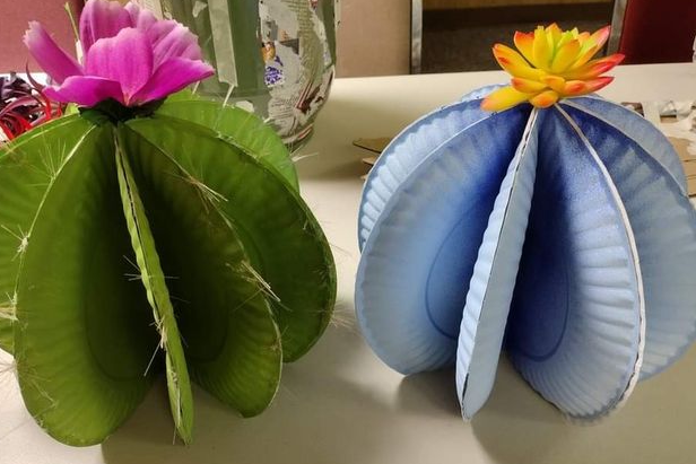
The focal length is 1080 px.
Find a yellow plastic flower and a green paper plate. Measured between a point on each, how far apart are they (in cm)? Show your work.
Yellow plastic flower: at (551, 67), depth ~ 62.0 cm
Green paper plate: at (83, 307), depth ~ 63.9 cm
Difference in the image plane ~ 30.7 cm
Depth difference = 63.9 - 62.0 = 1.9 cm
Distance = sqrt(difference in the image plane**2 + depth difference**2) = sqrt(30.7**2 + 1.9**2) = 30.8 cm
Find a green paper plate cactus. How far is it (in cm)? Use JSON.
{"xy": [139, 242], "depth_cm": 59.6}
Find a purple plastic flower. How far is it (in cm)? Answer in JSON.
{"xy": [120, 58], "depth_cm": 59.2}
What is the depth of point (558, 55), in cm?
61.8
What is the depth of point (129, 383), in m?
0.69
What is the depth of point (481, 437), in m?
0.67
